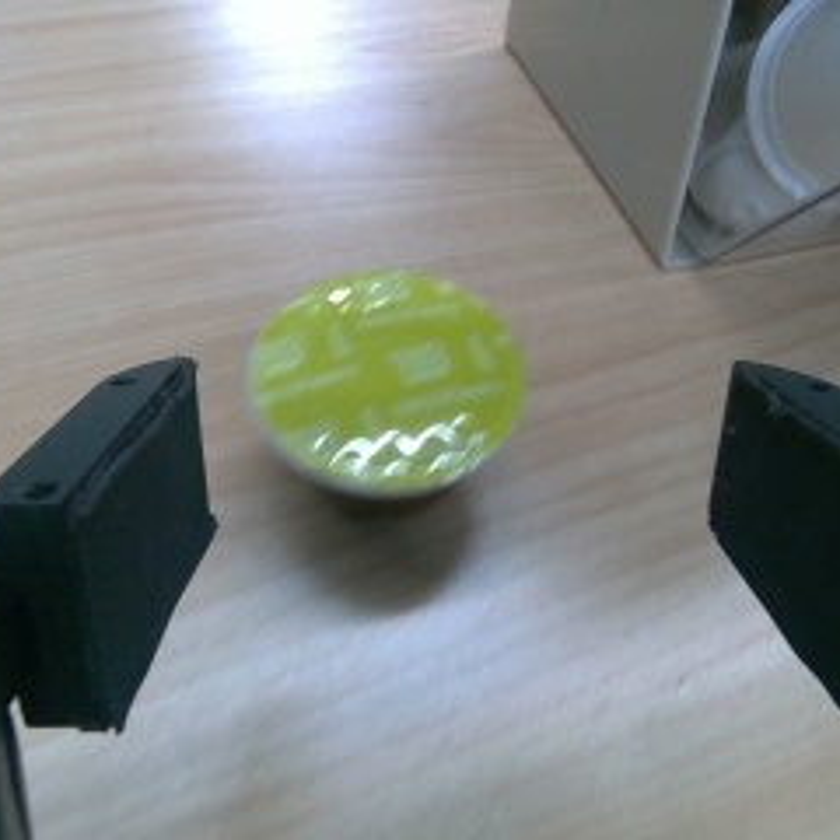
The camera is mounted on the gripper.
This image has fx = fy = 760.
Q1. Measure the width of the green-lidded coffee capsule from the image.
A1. 5.2 centimeters

